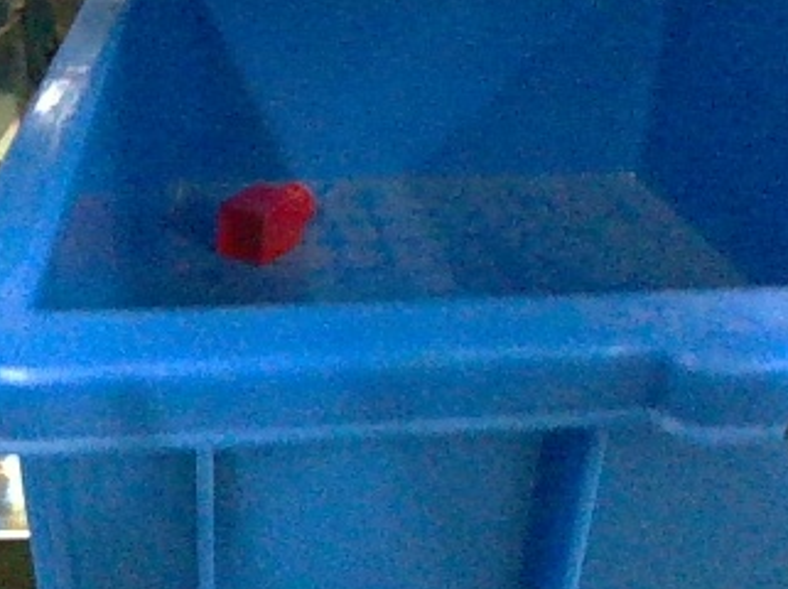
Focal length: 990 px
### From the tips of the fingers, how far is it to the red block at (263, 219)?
43.7 cm

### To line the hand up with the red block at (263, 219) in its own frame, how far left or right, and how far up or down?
left: 3.8 cm and down: 22.0 cm

